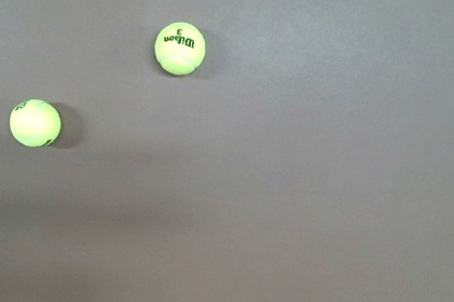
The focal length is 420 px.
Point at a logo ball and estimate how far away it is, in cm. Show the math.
Location: (179, 47)
Opposite edges: (161, 30), (198, 67)
Apparent size = sqrt((198 - 161)^2 + (67 - 30)^2) = 52 px
Actual size ≈ 6.7 cm
Distance = focal length * actual size / apparent size = 420 * 6.7 / 52 = 54.1 cm
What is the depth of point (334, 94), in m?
0.61
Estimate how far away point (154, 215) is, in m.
0.66
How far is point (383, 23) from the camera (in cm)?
58.1
